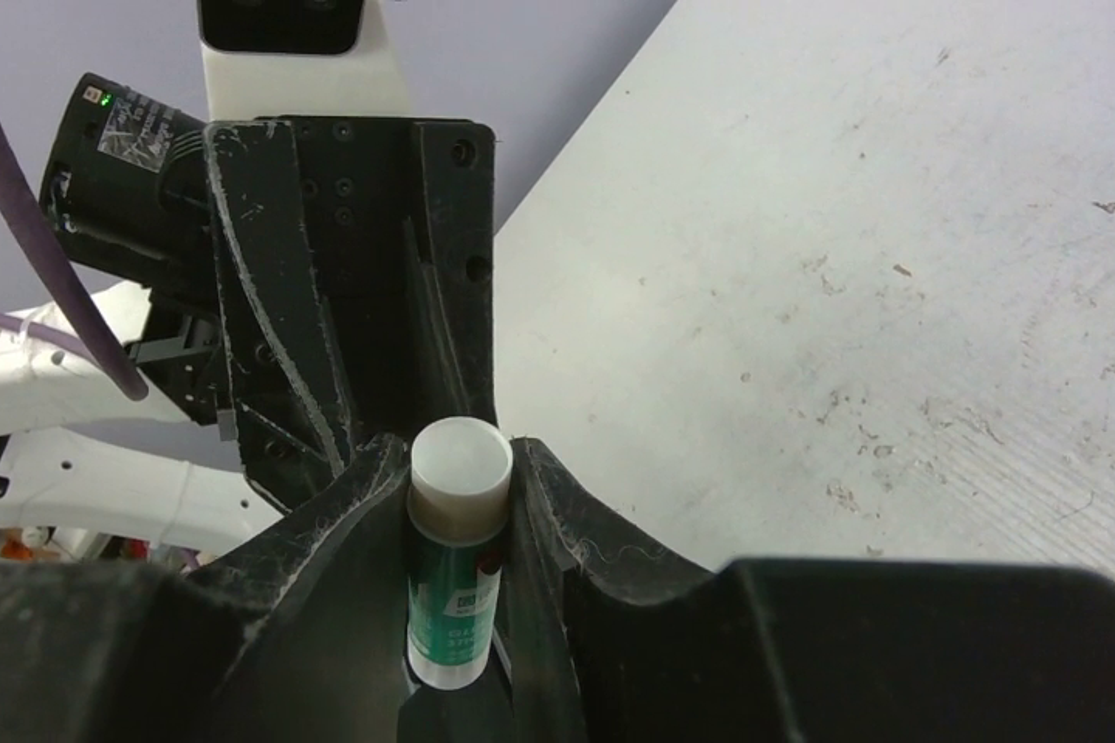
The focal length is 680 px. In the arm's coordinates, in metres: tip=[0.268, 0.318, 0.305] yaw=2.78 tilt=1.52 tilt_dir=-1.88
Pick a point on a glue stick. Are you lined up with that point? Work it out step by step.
Glue stick: at (459, 449)
Where the gripper would land, going straight down: (912, 660)
Gap right in the image ~ 0.021 m, after correcting for the viewing angle (in raw pixels, the point is left of the landing spot)
Gap up in the image ~ -0.016 m, after correcting for the viewing angle (in raw pixels, the point is above the landing spot)
Image right, in the arm's axes = (cos(yaw), sin(yaw)) = (cos(2.78), sin(2.78)) = (-0.935, 0.354)
Image up, in the arm's axes = (-sin(yaw), cos(yaw)) = (-0.354, -0.935)
Move = gap right * image right + gap up * image up = 0.021 * (-0.935, 0.354) + (-0.016) * (-0.354, -0.935) = (-0.014, 0.022) m
Target = tip + move = (0.268, 0.318) + (-0.014, 0.022) = (0.254, 0.340) m
Distance to move = sqrt((-0.014)**2 + 0.022**2) = 0.026 m
Lined up (within 0.02 m)? 0.026 >= 0.02, so no
